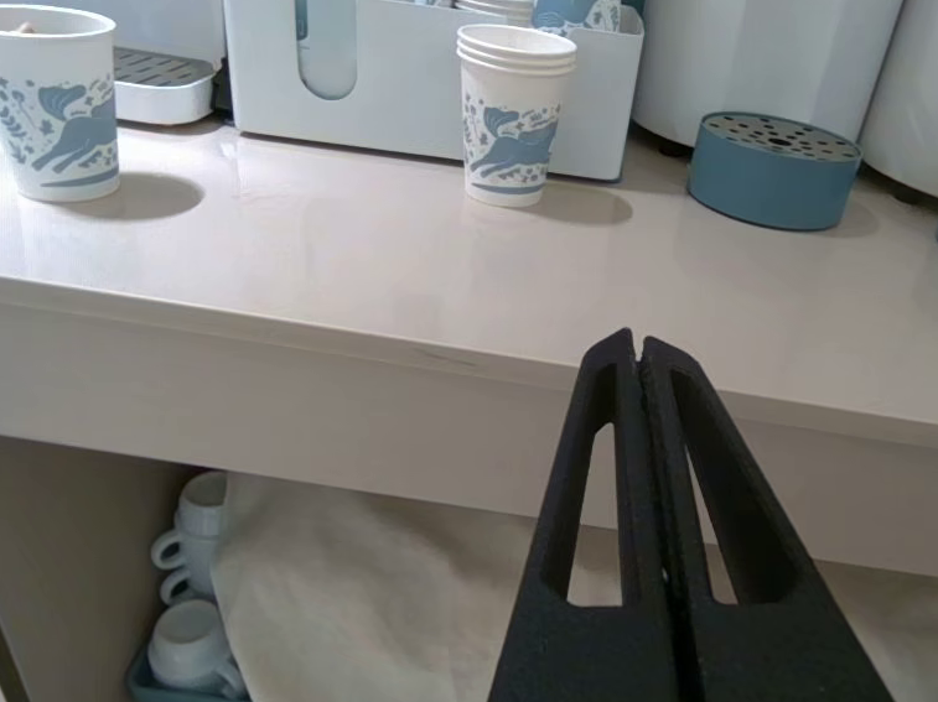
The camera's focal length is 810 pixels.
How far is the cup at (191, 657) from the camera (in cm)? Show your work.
Physical span ≈ 8.0 cm
Opposite edges: (172, 605), (203, 690)
Apparent span = √((203 - 172)² + (690 - 605)²) = 90 px
Distance = focal length · physical span / apparent span = 810 · 8.0 / 90 = 72.0 cm
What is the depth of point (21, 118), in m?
0.413
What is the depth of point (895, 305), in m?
0.486
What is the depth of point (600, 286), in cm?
45.0
